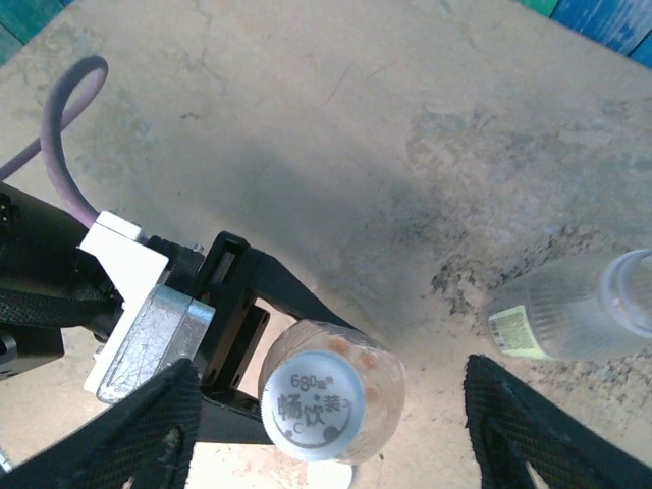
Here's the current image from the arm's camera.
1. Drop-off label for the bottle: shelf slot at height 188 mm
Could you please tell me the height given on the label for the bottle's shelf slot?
The label gives a height of 188 mm for the shelf slot.
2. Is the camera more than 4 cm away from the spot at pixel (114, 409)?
Yes
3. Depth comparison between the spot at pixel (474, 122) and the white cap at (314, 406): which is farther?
The spot at pixel (474, 122) is farther.
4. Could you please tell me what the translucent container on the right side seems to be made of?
Clear plastic
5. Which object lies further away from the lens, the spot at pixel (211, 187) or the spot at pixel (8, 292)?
The spot at pixel (211, 187), I'd say.
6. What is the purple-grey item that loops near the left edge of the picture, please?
A cable
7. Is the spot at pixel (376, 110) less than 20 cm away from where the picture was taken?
No
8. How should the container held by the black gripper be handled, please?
Please hold it gently but securely around its sides so that it isn't crushed or dropped.
